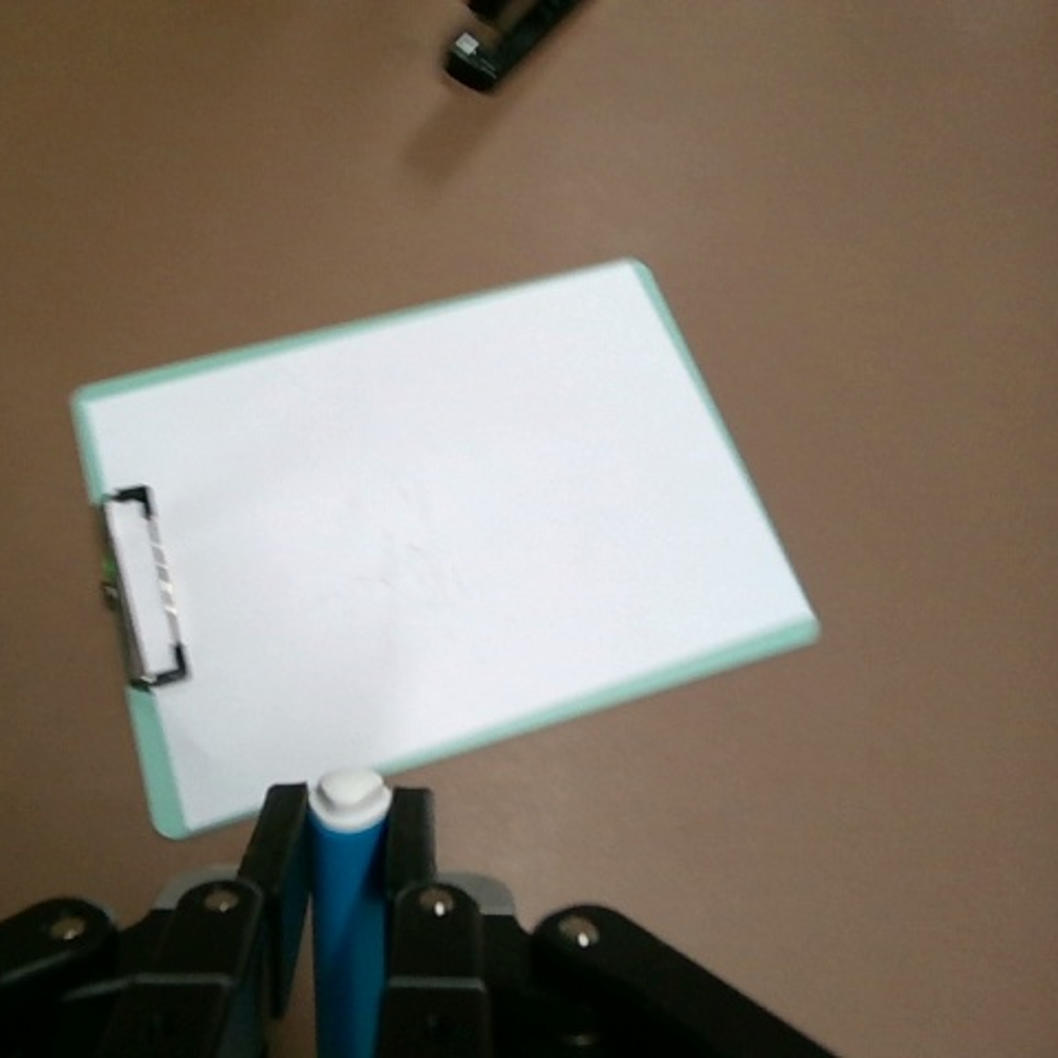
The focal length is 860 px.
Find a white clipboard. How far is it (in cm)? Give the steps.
Location: (466, 523)
Opposite edges: (127, 613), (726, 432)
Apparent size = sqrt((726 - 127)^2 + (613 - 432)^2) = 626 px
Actual size ≈ 30.3 cm
Distance = focal length * actual size / apparent size = 860 * 30.3 / 626 = 41.6 cm
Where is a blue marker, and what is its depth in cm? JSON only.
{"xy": [349, 803], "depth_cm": 15.4}
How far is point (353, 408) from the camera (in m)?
0.426
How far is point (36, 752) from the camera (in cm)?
36.2
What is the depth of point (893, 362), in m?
0.454
